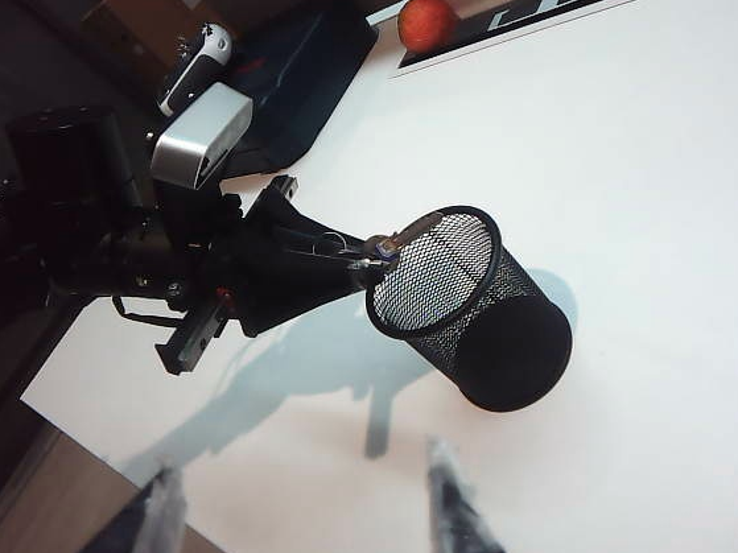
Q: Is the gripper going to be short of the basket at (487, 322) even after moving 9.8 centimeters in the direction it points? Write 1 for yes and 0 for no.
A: 1
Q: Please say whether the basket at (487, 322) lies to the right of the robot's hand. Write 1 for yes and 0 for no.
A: 1
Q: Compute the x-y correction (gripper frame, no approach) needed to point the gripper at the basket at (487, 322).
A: right 7.4 centimeters / down 12.8 centimeters
